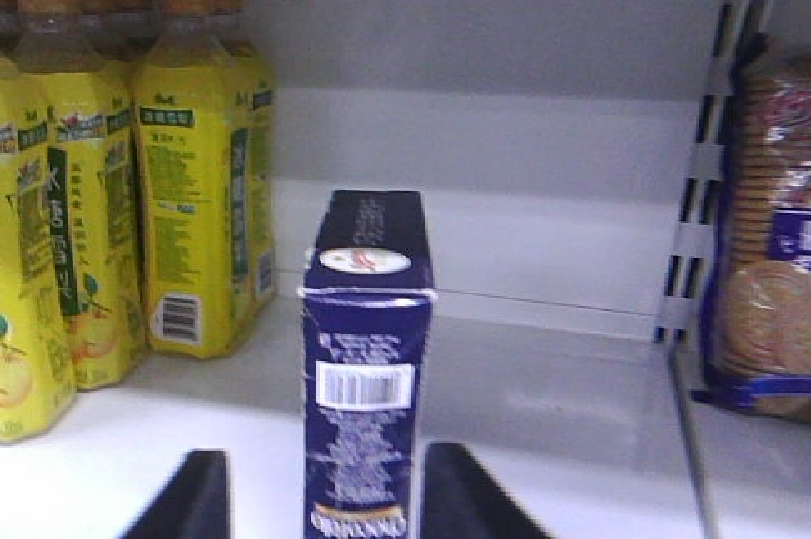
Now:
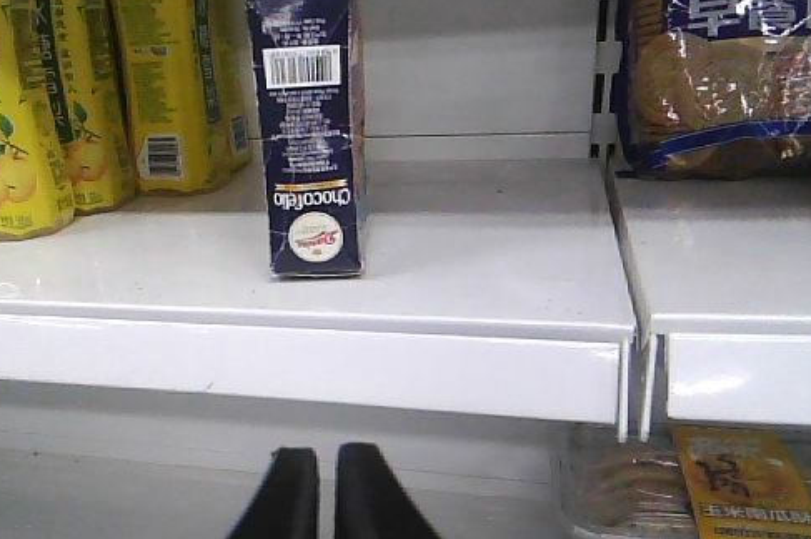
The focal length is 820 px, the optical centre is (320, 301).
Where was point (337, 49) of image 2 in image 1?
[409, 369]
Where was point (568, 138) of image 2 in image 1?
[633, 319]
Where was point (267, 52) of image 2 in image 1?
[322, 366]
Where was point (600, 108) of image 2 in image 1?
[672, 292]
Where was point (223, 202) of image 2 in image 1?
[245, 384]
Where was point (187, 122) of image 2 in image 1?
[210, 285]
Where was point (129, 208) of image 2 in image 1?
[137, 381]
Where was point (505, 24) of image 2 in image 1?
[575, 190]
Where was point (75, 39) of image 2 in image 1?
[91, 206]
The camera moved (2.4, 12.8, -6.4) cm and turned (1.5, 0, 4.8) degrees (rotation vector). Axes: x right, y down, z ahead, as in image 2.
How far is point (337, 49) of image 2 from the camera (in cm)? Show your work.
Same point in image 1: (409, 369)
Lens distortion: small
With the camera's turn undone = (409, 369) rotated by (-1.5, 0, -4.8) degrees = (416, 383)
Parallax in y = 383 − 49 = 334 px
Pixels from centre = 383 − 301 = 82 px
Depth = (focal length × move down − pixels from centre × move ahead) / parallax = (820 × 12.8 − 82 × (-6.4)) / 334 = (10496 − (-524.8)) / 334 = 11020.8 / 334 = 33.0 cm
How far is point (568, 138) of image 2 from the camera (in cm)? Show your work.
Same point in image 1: (633, 319)
Lens distortion: small
With the camera's turn undone = (633, 319) rotated by (-1.5, 0, -4.8) degrees = (634, 314)
Parallax in y = 314 − 138 = 176 px
Pixels from centre = 314 − 301 = 13 px
Depth = (focal length × move down − pixels from centre × move ahead) / parallax = (820 × 12.8 − 13 × (-6.4)) / 176 = (10496 − (-83.2)) / 176 = 10579.2 / 176 = 60.1 cm
